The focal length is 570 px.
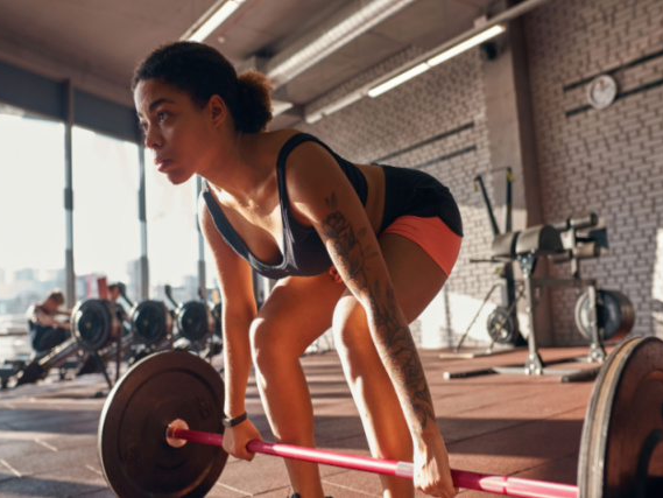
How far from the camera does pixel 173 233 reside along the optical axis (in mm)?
9616

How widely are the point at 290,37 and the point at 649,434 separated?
326 inches

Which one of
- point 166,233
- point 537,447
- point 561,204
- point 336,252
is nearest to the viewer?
point 336,252

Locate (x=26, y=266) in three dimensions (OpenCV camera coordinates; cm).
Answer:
(-418, 24, 778)

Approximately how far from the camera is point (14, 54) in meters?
7.72

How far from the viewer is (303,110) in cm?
1103

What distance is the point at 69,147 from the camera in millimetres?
8301

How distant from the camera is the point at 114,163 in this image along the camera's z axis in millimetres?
9175

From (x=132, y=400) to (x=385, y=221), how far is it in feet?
2.78

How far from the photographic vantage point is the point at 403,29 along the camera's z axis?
8.09 meters

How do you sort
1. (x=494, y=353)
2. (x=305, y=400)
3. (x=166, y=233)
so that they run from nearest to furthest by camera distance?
1. (x=305, y=400)
2. (x=494, y=353)
3. (x=166, y=233)

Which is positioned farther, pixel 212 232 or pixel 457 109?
pixel 457 109

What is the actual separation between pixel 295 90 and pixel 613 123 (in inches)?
217

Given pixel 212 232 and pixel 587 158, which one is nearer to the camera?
pixel 212 232

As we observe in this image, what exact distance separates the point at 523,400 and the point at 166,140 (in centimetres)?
256

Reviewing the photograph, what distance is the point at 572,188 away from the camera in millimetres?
7062

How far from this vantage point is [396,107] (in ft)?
30.4

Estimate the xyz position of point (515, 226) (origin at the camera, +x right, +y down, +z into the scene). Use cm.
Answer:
(237, -29, 727)

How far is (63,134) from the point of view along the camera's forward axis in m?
8.36

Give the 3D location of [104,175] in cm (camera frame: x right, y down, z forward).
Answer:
(-356, -115, 889)

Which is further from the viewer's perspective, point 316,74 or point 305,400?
point 316,74

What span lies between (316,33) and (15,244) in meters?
4.86

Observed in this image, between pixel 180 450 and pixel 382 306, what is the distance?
0.94 meters
